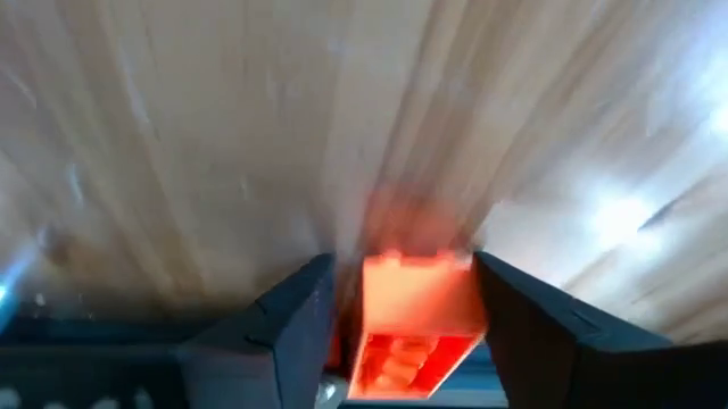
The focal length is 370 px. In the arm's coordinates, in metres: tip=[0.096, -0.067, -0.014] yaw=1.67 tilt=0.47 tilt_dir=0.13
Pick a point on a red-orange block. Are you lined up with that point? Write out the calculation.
Red-orange block: pixel (414, 318)
Going straight down, the gripper lands at: (405, 268)
Error right in the image ≈ 0.001 m
Error up in the image ≈ 0.006 m, ignoring height (the point only appears below the landing spot because of the viewpoint)
Image right, in the arm's axes = (cos(yaw), sin(yaw)) = (cos(1.67), sin(1.67)) = (-0.099, 0.995)
Image up, in the arm's axes = (-sin(yaw), cos(yaw)) = (-0.995, -0.099)
Move = error right · image right + error up · image up = 0.001 · (-0.099, 0.995) + 0.006 · (-0.995, -0.099) = (-0.006, 0.000) m
Target = tip + move = (0.096, -0.067) + (-0.006, 0.000) = (0.090, -0.067) m
Length of the move = √((-0.006)² + 0.000²) = 0.006 m
Lined up (within 0.02 m)? 0.006 < 0.02, so yes
